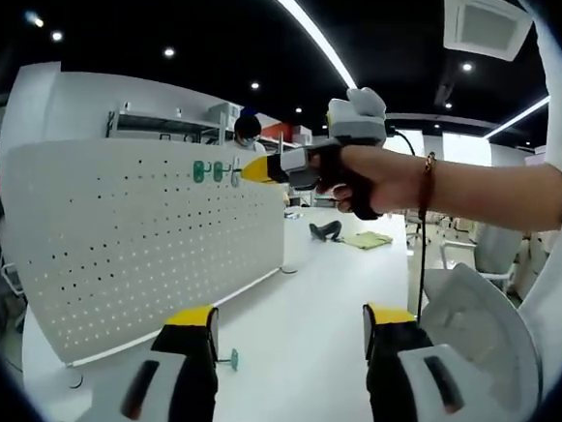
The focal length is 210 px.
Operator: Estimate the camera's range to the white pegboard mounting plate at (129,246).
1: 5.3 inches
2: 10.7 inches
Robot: 2: 10.7 inches
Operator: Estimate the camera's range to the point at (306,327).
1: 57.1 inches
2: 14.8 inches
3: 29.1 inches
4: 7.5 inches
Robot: 2: 14.8 inches
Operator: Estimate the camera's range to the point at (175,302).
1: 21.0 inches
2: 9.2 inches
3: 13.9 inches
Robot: 3: 13.9 inches
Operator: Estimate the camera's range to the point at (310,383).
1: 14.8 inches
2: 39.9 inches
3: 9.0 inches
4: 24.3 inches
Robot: 3: 9.0 inches
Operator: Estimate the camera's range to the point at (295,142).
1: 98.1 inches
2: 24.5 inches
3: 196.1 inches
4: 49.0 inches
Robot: 3: 196.1 inches
